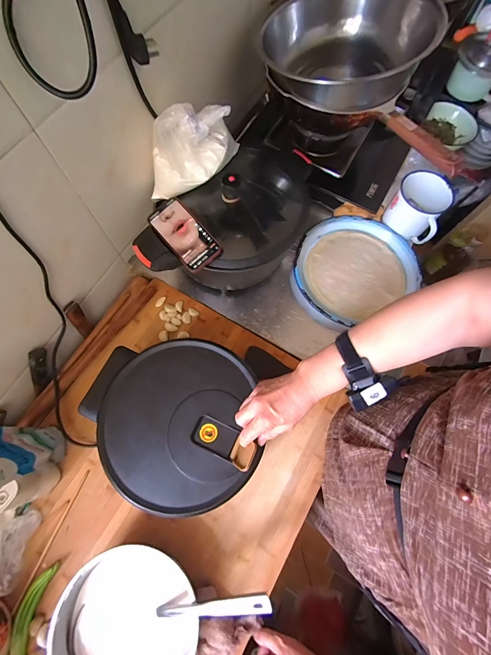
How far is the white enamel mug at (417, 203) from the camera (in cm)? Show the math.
Edges: (439, 174), (404, 239)
Physical size across the line of sight ≈ 18.6 cm
Size in pixels = √((439 − 404)² + (239 − 174)²) = 74 px
Focal length ≈ 290 px
Depth = focal length × physical size / size in pixels = 290 × 18.6 / 74 = 72.9 cm
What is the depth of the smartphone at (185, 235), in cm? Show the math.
Edges: (161, 208), (208, 264)
Physical size across the line of sight ≈ 14.4 cm
Size in pixels = √((208 − 161)² + (264 − 208)²) = 73 px
Depth = focal length × physical size / size in pixels = 290 × 14.4 / 73 = 57.2 cm
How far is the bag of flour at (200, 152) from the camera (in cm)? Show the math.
Edges: (177, 103), (177, 196)
Physical size across the line of sight ≈ 17.9 cm
Size in pixels = 196 − 103 = 93 px
Depth = focal length × physical size / size in pixels = 290 × 17.9 / 93 = 55.8 cm
